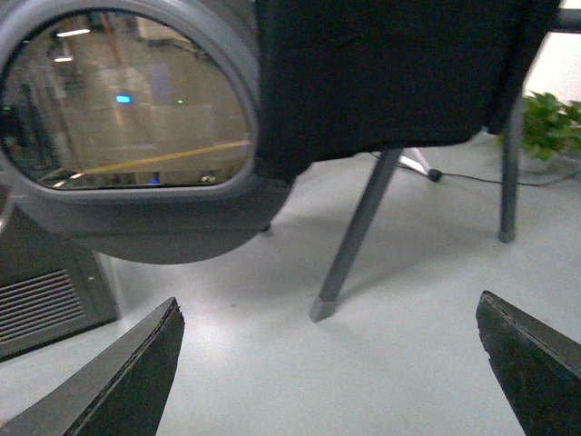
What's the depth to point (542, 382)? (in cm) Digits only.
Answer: 7.6
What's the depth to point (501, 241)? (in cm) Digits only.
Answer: 115.0
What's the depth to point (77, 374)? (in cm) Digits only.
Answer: 6.9
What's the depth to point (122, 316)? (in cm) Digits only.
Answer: 90.5
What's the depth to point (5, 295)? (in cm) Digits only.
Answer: 73.3
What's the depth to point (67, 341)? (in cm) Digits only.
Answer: 80.3
